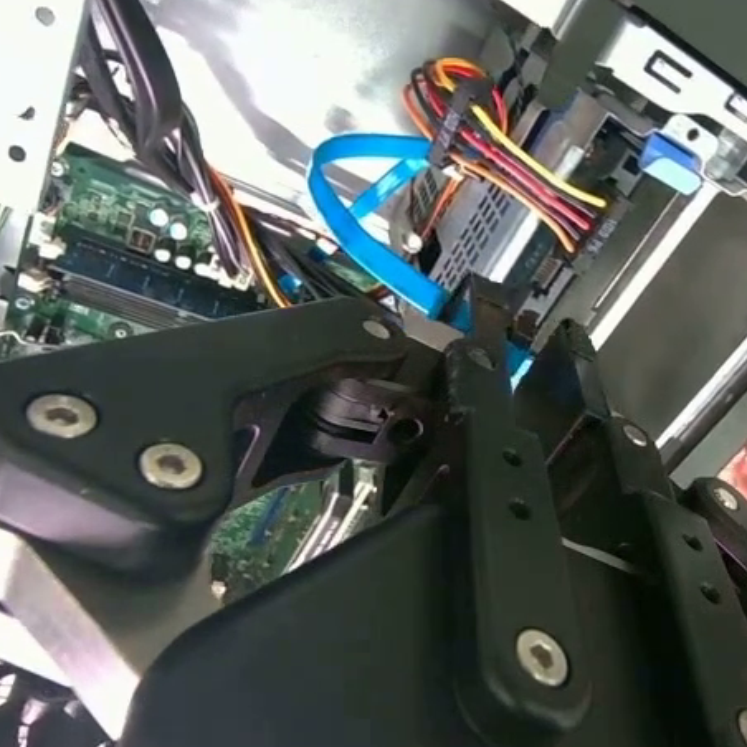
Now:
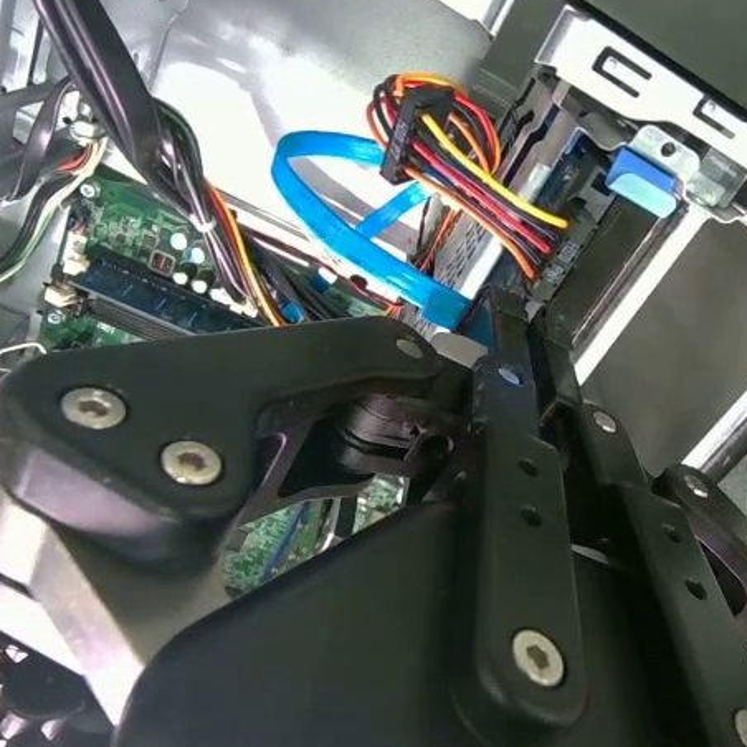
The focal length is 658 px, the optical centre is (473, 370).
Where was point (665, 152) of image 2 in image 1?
[690, 137]
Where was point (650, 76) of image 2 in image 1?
[691, 75]
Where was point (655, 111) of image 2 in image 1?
[693, 105]
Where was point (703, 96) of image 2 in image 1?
[732, 92]
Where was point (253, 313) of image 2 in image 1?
[244, 286]
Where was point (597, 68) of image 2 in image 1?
[647, 69]
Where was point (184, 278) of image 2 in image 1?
[166, 255]
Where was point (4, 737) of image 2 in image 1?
[25, 724]
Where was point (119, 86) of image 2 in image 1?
[153, 77]
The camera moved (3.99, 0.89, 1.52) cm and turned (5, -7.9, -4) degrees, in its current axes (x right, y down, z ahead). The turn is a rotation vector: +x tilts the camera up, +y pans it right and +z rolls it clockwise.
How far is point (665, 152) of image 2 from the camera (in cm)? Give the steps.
Same point in image 1: (690, 137)
Lens distortion: small
Corrected for the turn = (690, 137) rotated by (-5, 7.9, 4) degrees = (803, 208)
Disparity in x = 803 - 665 = 138 px
Pixels from centre = 803 - 473 = 330 px
Depth = (focal length * move right - pixels from centre * move ahead) / disparity = (658 * 3.99 - 330 * 1.52) / 138 = (2625.42 - 501.6) / 138 = 2123.82 / 138 = 15.4 cm
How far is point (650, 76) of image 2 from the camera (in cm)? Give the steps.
Same point in image 1: (691, 75)
Lens distortion: small
Corrected for the turn = (691, 75) rotated by (-5, 7.9, 4) degrees = (807, 146)
Disparity in x = 807 - 650 = 157 px
Pixels from centre = 807 - 473 = 334 px
Depth = (focal length * move right - pixels from centre * move ahead) / disparity = (658 * 3.99 - 334 * 1.52) / 157 = (2625.42 - 507.68) / 157 = 2117.74 / 157 = 13.5 cm
